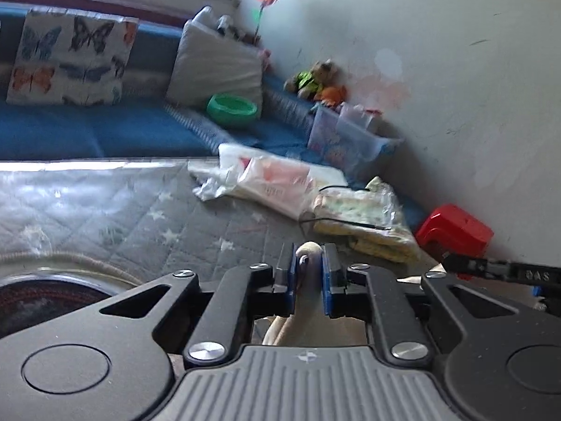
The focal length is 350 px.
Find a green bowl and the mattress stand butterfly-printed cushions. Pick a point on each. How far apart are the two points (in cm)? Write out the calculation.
Green bowl: at (232, 109), depth: about 180.6 cm
Mattress stand butterfly-printed cushions: at (72, 55), depth: about 125.7 cm
Gap across the image: about 70.2 cm
Depth gap = 180.6 - 125.7 = 54.9 cm
Total distance = sqrt(gap across the image^2 + depth gap^2) = sqrt(70.2^2 + 54.9^2) = 89.1 cm
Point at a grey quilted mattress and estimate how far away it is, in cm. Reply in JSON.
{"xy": [72, 207], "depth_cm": 35.5}
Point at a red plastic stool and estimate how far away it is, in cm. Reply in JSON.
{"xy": [453, 229], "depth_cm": 130.7}
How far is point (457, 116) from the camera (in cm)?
157.2
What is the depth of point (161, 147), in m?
1.277
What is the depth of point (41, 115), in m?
1.081
